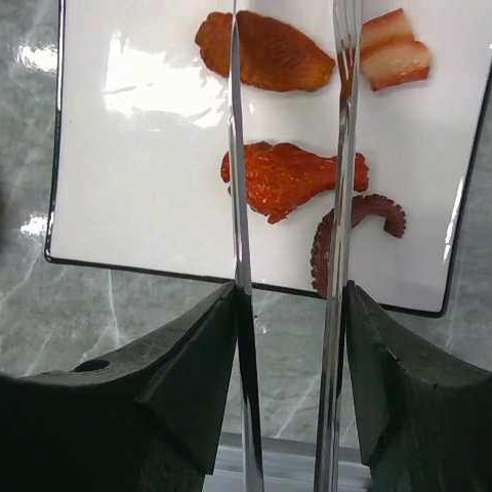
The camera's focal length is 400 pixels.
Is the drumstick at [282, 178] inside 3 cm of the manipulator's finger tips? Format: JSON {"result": false}
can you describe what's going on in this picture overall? four pieces of food, including a red drumstick and a curled tentacle, are spread out on a white tray with a dark rim. the tray sits on a grey marble-look surface, and a gripper with two long shiny metal fingers reaches over it from the bottom of the photo.
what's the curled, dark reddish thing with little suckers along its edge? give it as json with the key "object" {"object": "octopus tentacle"}
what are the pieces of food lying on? a white tray with a dark rim
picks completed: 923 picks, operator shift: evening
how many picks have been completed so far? 923 picks
